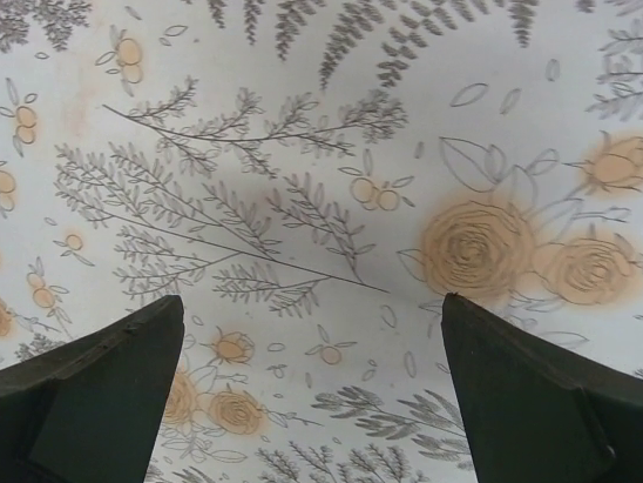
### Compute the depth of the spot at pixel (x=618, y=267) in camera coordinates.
Estimated at 165 millimetres.

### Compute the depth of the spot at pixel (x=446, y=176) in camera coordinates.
Estimated at 168 millimetres.

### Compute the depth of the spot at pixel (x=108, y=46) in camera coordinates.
Estimated at 179 millimetres.

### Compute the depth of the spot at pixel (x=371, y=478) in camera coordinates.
Estimated at 226 millimetres.

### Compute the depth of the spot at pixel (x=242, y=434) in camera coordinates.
Estimated at 235 millimetres.

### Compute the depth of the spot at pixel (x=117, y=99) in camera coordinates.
Estimated at 186 millimetres.

